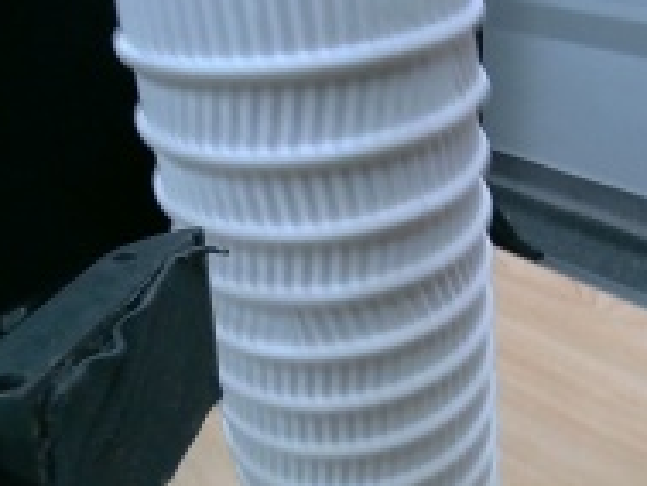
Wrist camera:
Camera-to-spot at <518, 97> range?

Approximately 1.83 metres

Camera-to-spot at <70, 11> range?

Approximately 1.18 metres

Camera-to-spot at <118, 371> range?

Approximately 0.08 metres

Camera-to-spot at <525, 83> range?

Approximately 1.79 metres

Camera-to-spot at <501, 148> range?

Approximately 1.95 metres

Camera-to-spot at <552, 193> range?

Approximately 1.88 metres

